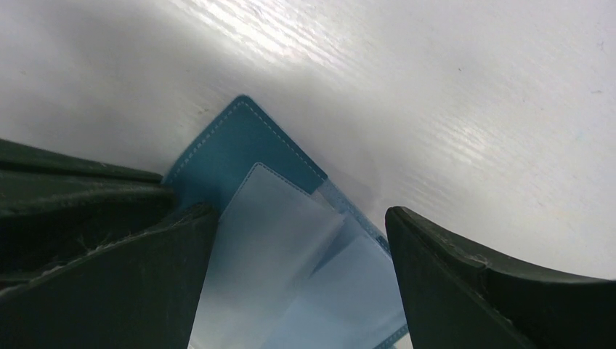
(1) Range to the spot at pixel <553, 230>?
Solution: 17.8 centimetres
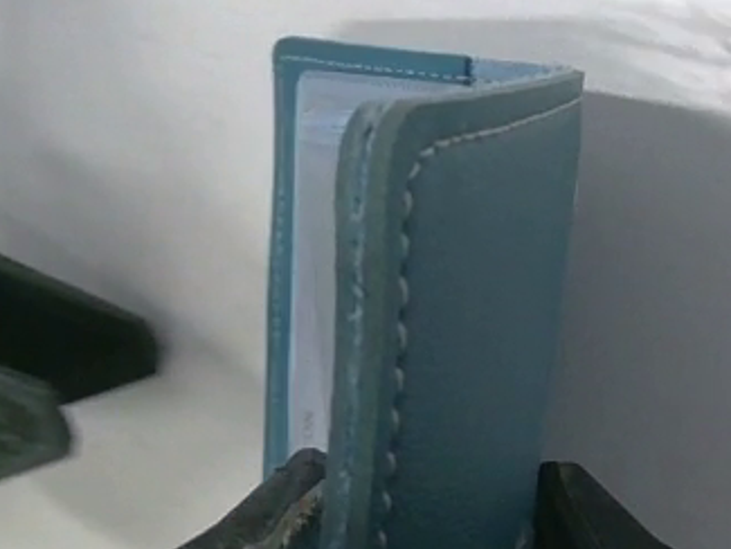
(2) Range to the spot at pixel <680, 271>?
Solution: 15.1 centimetres
